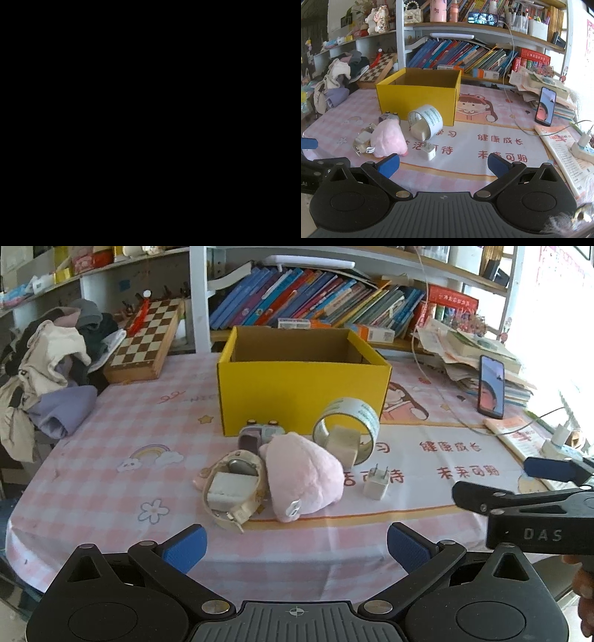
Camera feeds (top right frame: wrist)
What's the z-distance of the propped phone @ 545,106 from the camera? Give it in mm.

427 millimetres.

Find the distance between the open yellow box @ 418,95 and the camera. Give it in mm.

362 millimetres.

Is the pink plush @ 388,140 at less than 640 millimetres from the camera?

Yes.

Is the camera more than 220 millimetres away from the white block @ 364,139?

Yes.

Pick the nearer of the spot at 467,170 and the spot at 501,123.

The spot at 467,170.

